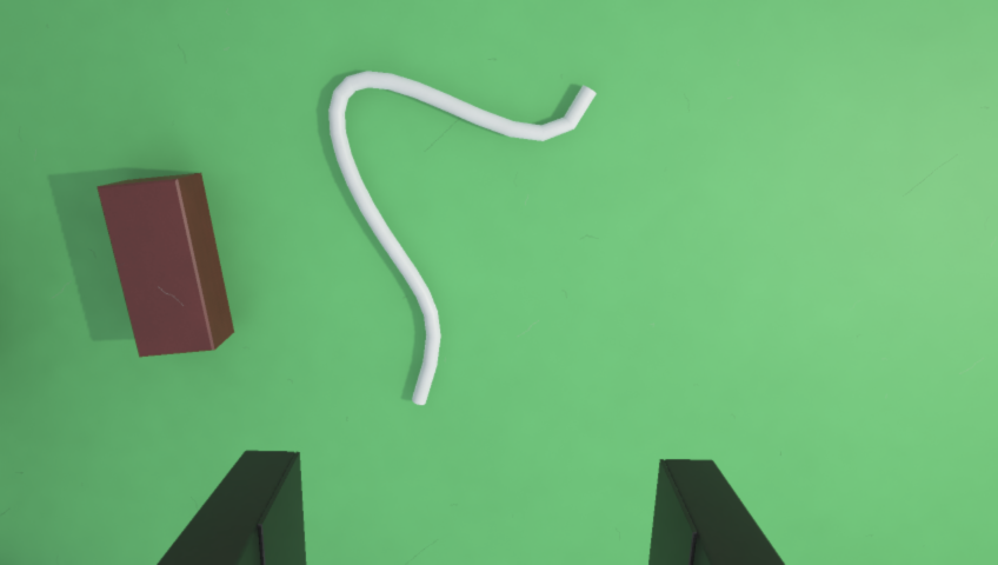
Query: Is the block rightward of where the gripper currently is? (Y/N)
Result: N
Query: Determine how far the end effector tips are from the surface at x=315, y=546. A rough figure will do. Say it as you would aloud.
Result: ten inches
Query: how far is the hand from the surface at x=716, y=258 at the finger tips
A rough figure will do. Say it as you would aloud.
Result: nine inches
Query: How much should the hand move in the plane perpendicular to the gripper's axis to point right at the surface at x=450, y=6? A rough figure will do. Say it as you would aloud.
Result: one inch to the left / four inches up
Query: What's the along-axis gap between the gripper tips and the block? A rough figure will do. Say it as you would aloud.
Result: seven inches
Query: How far forward is the surface at x=450, y=6, measured from the fingertips along where the gripper points? A rough figure will do. Say it as you would aloud.
Result: eight inches
